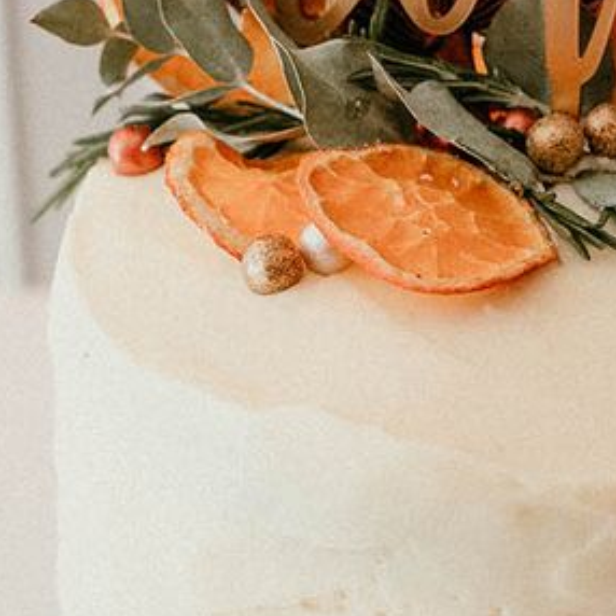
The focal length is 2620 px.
- The length of the dried orange slice at pixel (423, 218) is what?
- 6.0 cm
- Range to the white iced cake at pixel (434, 479)?
- 55.6 cm
